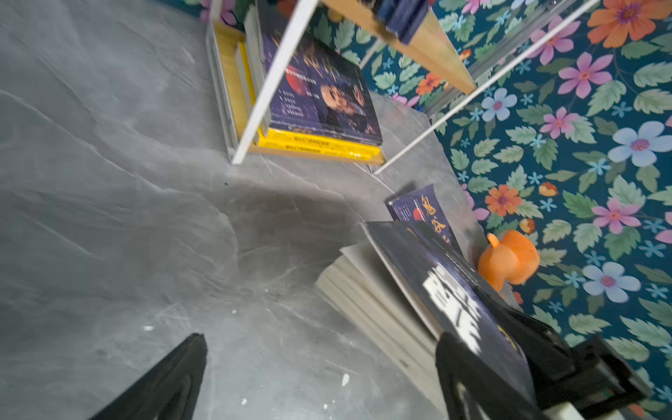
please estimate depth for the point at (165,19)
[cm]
Estimated at 33.4cm.
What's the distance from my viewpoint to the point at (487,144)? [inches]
28.9in, roughly.
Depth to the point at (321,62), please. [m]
Close to 0.349m.
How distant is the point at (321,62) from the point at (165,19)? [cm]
22.7cm or so.
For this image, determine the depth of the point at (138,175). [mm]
The point at (138,175) sits about 237mm away.
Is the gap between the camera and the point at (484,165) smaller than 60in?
Yep
